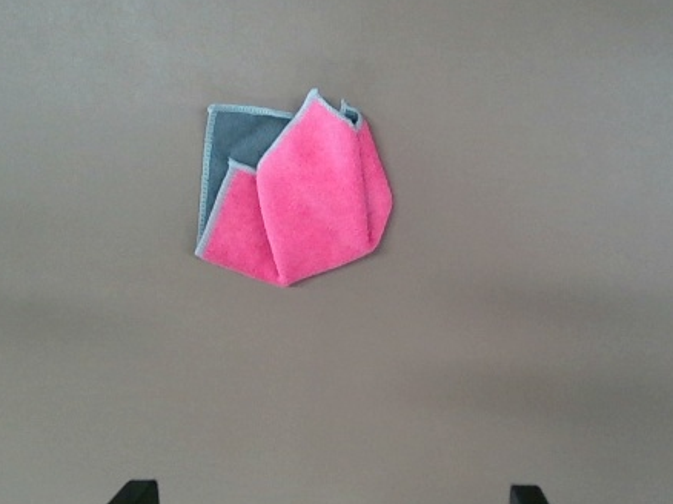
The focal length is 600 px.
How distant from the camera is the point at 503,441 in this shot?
0.560 metres

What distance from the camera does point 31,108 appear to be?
0.541 m

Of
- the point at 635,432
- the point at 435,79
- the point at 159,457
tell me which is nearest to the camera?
the point at 435,79

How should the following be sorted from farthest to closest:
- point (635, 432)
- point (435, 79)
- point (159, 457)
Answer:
point (159, 457) > point (635, 432) > point (435, 79)

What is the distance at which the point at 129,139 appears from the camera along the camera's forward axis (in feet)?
1.770

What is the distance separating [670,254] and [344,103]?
0.322 m

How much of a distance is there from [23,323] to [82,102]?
0.704 ft

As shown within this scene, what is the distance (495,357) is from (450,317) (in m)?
0.058

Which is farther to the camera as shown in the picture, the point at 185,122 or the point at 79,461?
the point at 79,461

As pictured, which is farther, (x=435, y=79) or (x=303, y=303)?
(x=303, y=303)

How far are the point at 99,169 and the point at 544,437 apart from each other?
48.3 centimetres

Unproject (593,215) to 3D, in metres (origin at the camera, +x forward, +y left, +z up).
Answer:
(0.517, -0.230, 0.032)

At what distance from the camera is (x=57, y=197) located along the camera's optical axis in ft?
1.814

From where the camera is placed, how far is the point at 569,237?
0.522 metres

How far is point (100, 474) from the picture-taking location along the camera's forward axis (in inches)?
23.56

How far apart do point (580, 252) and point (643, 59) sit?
0.172m

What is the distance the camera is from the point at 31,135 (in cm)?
54.5

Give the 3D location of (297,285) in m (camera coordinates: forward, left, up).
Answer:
(0.551, 0.035, -0.031)

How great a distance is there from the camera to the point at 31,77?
53.6 centimetres

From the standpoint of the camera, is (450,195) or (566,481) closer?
(450,195)

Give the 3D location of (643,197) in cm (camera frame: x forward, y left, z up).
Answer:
(51.1, -27.2, 4.9)

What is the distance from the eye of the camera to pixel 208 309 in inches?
22.09

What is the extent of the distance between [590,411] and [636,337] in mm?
83
